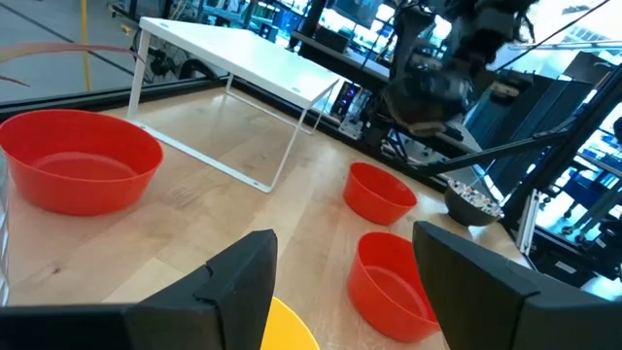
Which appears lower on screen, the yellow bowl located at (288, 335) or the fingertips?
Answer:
The yellow bowl located at (288, 335).
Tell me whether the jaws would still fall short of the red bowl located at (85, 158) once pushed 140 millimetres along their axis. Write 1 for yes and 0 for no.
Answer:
1
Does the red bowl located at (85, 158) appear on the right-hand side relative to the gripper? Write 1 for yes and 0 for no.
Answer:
0
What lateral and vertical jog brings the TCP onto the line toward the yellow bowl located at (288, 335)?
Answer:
Left: 27 millimetres, down: 115 millimetres.
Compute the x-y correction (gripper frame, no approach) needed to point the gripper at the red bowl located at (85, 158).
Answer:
Left: 244 millimetres, down: 34 millimetres.
